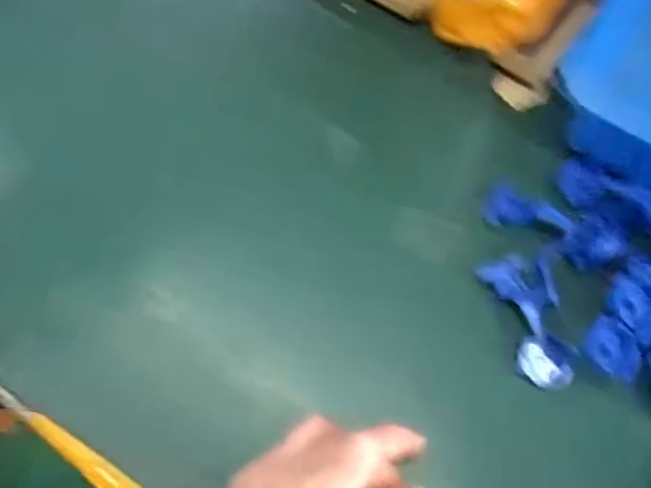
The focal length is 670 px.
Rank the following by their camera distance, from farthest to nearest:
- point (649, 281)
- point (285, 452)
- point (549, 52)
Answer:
point (549, 52), point (649, 281), point (285, 452)

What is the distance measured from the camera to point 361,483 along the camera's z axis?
0.326m

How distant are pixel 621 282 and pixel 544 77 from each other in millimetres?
152

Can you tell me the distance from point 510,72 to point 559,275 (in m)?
0.146

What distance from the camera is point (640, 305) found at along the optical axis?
0.375 metres

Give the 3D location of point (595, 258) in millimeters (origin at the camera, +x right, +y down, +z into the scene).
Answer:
(160, 9, 396)

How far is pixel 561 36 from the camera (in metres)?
0.445

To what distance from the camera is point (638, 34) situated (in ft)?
1.519

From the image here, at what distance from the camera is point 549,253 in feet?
1.344

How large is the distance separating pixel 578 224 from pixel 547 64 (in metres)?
0.113

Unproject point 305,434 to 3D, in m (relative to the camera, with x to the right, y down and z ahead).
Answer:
(-0.011, 0.101, 0.352)

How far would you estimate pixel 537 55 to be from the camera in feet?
1.475

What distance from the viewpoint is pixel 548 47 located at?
17.64 inches

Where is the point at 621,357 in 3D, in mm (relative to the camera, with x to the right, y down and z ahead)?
(163, 63, 366)

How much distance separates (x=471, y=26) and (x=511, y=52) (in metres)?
0.034

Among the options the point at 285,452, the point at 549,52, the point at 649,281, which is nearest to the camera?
the point at 285,452

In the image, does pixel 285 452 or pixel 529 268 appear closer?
pixel 285 452

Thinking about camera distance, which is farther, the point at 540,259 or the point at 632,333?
the point at 540,259

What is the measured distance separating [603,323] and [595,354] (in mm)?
18

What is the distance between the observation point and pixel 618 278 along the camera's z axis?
0.385 meters

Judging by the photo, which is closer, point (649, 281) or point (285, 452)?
point (285, 452)

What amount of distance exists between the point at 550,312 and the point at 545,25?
19.5cm

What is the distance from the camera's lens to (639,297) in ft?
1.236
